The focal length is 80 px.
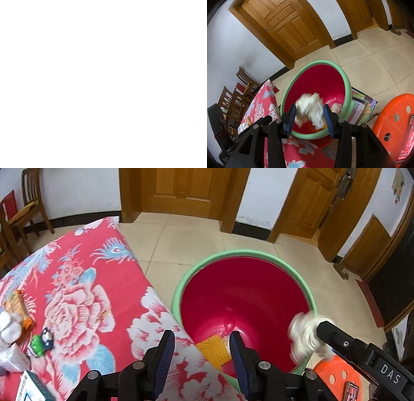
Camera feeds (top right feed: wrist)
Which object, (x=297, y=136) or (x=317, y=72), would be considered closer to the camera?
(x=297, y=136)

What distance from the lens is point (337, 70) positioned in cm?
20.3

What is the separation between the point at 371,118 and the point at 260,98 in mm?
561

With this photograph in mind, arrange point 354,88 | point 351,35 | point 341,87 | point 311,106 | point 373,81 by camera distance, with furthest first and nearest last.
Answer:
point 351,35, point 373,81, point 354,88, point 341,87, point 311,106

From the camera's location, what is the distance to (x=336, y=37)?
1044 mm

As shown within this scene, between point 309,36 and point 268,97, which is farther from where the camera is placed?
point 309,36

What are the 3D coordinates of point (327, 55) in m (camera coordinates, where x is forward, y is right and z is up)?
(1.159, 0.278, 0.467)

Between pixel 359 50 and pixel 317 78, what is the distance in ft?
3.11

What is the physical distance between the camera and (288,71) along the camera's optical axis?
157.3 cm

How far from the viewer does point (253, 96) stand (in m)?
1.47

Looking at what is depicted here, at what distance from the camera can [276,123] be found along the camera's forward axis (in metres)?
0.07

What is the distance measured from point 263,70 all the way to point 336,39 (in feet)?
5.18

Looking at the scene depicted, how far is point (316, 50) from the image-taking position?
1.41 meters

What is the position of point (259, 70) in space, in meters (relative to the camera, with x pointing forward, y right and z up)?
(1.513, -1.127, 0.342)

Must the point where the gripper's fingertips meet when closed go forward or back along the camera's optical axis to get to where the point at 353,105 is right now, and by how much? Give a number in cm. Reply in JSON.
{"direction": "forward", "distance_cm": 2.7}

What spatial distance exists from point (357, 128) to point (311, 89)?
30.6 centimetres

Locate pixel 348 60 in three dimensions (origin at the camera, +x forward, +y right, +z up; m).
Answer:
(0.885, 0.488, 0.316)

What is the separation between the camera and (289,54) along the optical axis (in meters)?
1.50

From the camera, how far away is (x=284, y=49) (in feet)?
4.58

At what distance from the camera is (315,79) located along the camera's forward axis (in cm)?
33.1

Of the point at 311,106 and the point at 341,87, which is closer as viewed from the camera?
the point at 311,106

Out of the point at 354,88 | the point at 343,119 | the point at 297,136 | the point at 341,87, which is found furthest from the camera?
the point at 354,88

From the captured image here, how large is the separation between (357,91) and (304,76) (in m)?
0.30

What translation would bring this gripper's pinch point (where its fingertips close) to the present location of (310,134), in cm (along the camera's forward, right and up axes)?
(2.9, 0.0, -7.6)

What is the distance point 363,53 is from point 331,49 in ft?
1.81

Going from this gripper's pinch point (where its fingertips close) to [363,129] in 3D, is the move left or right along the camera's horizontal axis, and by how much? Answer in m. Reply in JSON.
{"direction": "right", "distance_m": 0.053}

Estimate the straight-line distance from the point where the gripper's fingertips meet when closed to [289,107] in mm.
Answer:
192
